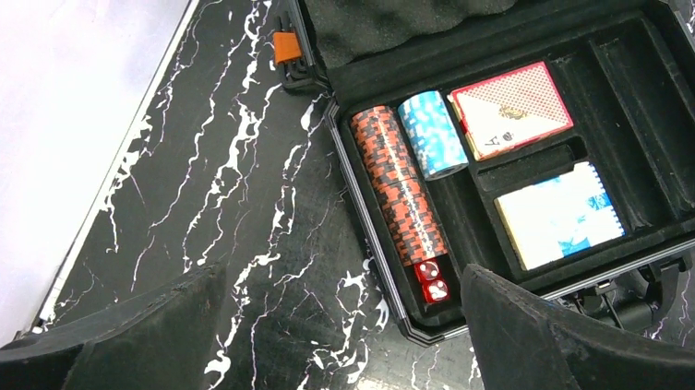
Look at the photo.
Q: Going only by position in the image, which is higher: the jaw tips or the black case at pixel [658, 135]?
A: The black case at pixel [658, 135].
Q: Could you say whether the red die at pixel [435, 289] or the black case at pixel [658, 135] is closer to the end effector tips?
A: The red die.
